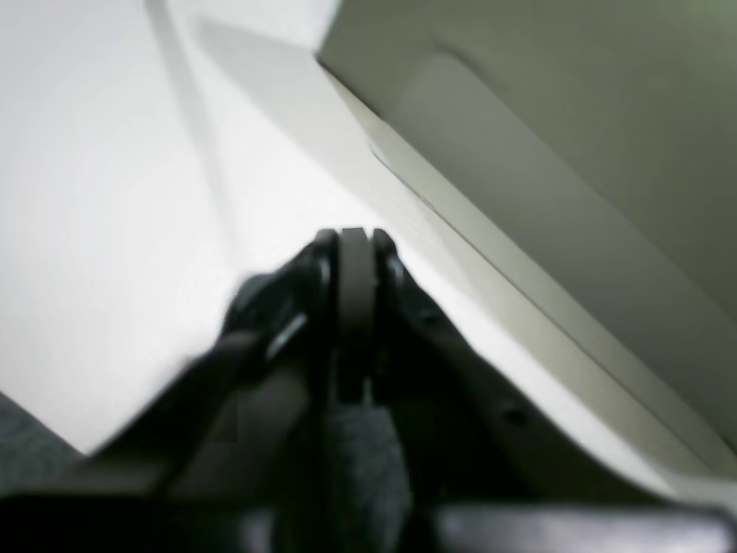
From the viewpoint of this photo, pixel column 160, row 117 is 13.2 inches away.
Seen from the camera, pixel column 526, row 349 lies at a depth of 15.8 inches.
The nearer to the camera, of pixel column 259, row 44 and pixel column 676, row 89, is pixel column 676, row 89.
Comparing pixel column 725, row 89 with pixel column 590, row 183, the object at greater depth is pixel column 590, row 183.
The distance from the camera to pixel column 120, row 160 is 11.6 inches.
